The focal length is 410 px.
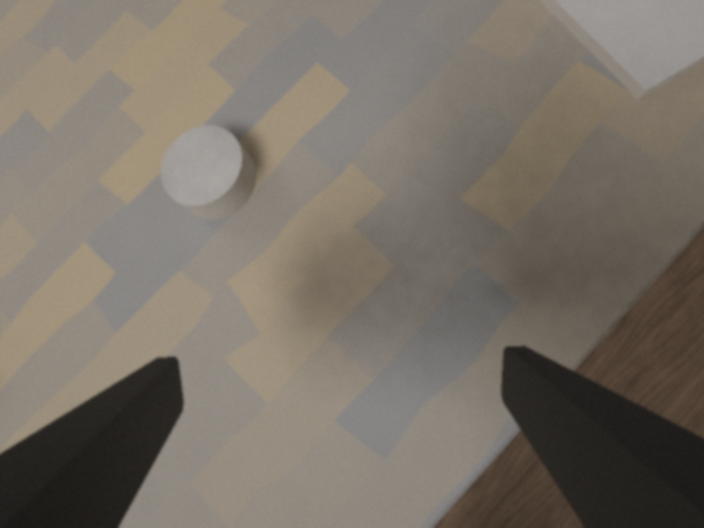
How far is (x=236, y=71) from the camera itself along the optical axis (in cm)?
23.6

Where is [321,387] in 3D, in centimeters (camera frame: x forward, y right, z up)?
(18.6, -1.4, -5.7)

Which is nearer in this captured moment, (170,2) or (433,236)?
(433,236)

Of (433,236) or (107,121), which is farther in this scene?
(107,121)

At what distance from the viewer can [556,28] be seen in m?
0.213

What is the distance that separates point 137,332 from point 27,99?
18.2 centimetres

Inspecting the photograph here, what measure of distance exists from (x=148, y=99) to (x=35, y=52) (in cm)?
10.3

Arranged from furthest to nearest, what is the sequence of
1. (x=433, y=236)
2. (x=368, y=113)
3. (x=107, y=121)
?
1. (x=107, y=121)
2. (x=368, y=113)
3. (x=433, y=236)

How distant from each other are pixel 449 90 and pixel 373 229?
0.083 meters

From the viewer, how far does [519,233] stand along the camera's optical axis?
0.191 m

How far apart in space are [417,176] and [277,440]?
14.1 centimetres

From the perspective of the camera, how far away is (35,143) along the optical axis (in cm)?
24.6

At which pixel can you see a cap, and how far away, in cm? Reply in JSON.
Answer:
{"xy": [209, 172], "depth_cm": 19.9}

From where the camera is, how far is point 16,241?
23.0 centimetres

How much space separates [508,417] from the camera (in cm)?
17.3

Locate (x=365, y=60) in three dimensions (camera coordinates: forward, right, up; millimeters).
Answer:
(225, 7, 111)

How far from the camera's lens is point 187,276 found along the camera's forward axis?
0.209 m

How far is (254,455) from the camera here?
0.183 meters
